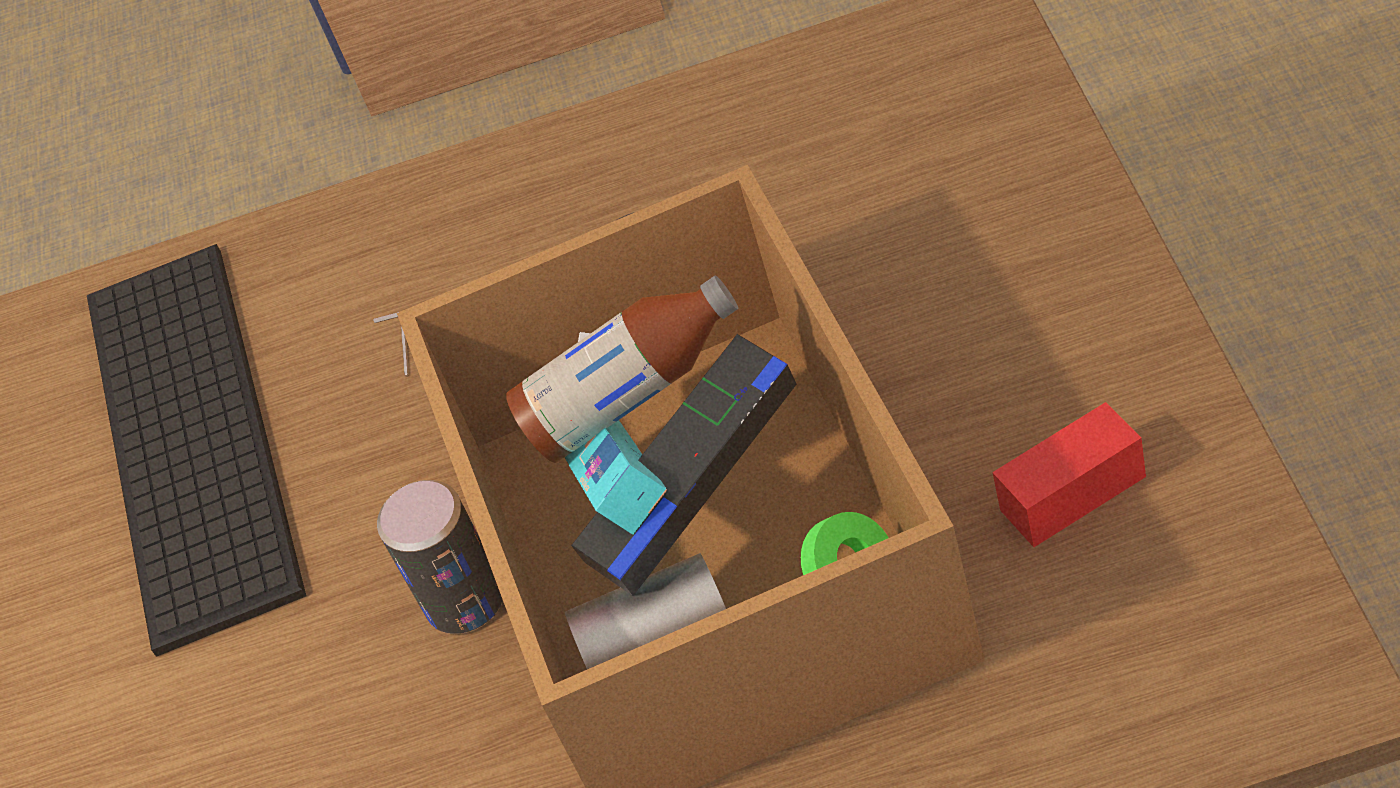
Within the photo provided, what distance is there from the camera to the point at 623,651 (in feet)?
5.192

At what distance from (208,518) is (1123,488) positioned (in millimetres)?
752

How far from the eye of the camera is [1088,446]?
1650 mm

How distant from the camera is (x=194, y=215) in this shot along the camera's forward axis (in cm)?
313.4

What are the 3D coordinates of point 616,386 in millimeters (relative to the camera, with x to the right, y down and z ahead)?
(-61, -5, 1610)

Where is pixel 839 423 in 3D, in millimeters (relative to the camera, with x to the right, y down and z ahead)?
(111, 24, 1762)

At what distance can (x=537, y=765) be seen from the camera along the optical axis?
1640 millimetres

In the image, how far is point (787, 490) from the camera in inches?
68.74

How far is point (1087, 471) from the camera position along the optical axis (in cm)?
163.6

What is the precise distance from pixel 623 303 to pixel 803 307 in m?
0.181

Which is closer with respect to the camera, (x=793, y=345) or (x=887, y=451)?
(x=887, y=451)

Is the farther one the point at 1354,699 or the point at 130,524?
the point at 130,524

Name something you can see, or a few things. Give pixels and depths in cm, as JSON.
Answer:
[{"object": "box", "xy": [616, 477], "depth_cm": 156.8}, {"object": "can", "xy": [440, 556], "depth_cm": 165.3}]

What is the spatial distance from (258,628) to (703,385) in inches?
17.30

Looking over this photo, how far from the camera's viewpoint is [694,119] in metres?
2.047

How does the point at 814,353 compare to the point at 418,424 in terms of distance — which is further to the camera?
the point at 418,424

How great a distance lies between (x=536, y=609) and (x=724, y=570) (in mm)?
151

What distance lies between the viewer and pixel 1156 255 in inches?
71.58
